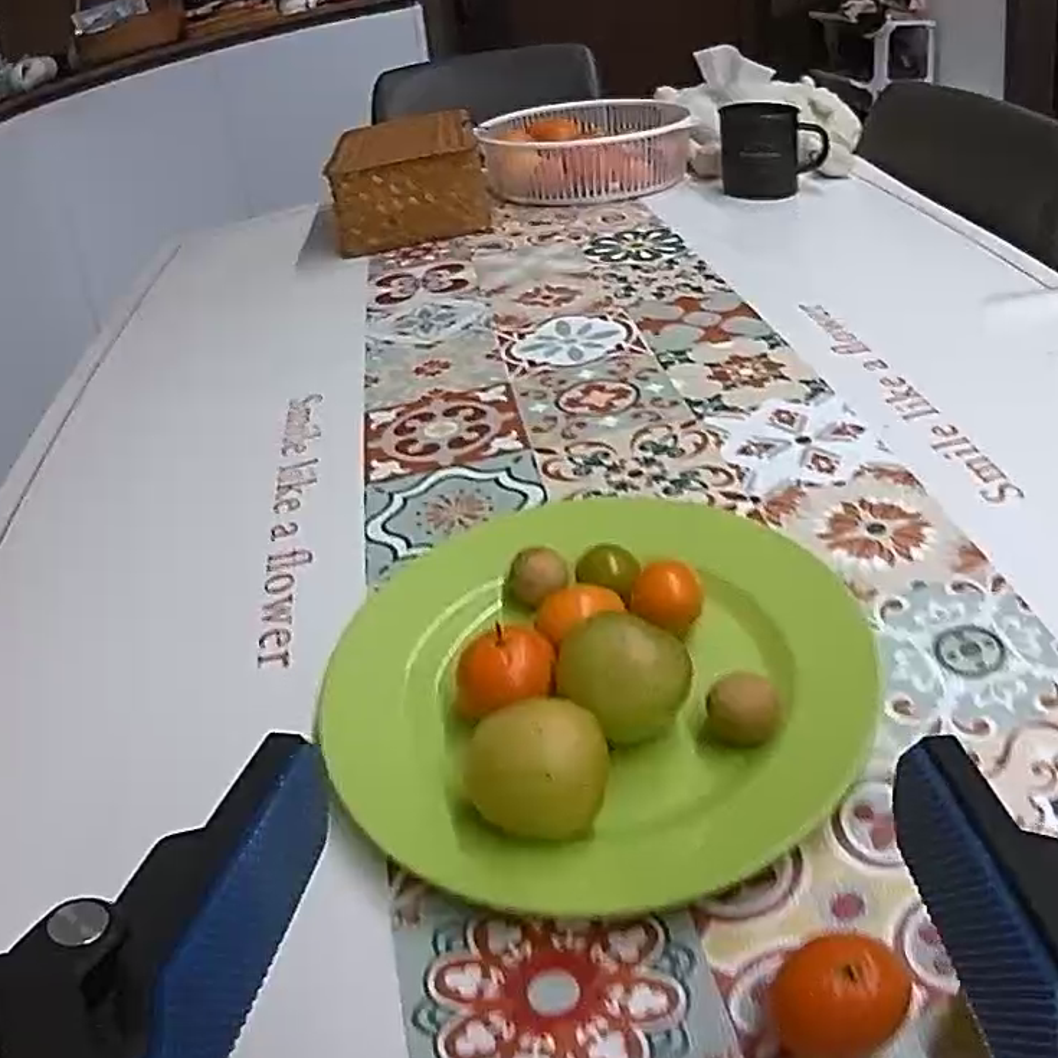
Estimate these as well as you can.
Input: Wiping the photo from its left edge toward its right edge, which gets reached sooner, the yellow-green fruit near (536, 766) or the black mug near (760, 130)?
Output: The yellow-green fruit.
Input: If the black mug were pushed straight toward the yellow-green fruit near (536, 766), which way would it move from the camera's view, left or right?
Output: Left.
Input: If you convert top-origin pixel y to y-up coordinates using y' = height - y, which has the smaller y', the yellow-green fruit near (536, 766) or the black mug?
Output: The yellow-green fruit.
Input: Sorting objects by depth in ascending order, with depth measured from the camera, which comes first, the yellow-green fruit near (536, 766) or the black mug?
Output: The yellow-green fruit.
Input: After spinning the image a half circle, would the green plate near (688, 818) lie left or right of centre?
Output: Left.
Input: If the robot must leave behind whichever item appears nearer the bottom of the photo, which of the yellow-green fruit near (536, 766) or the black mug does it take?
Output: The black mug.
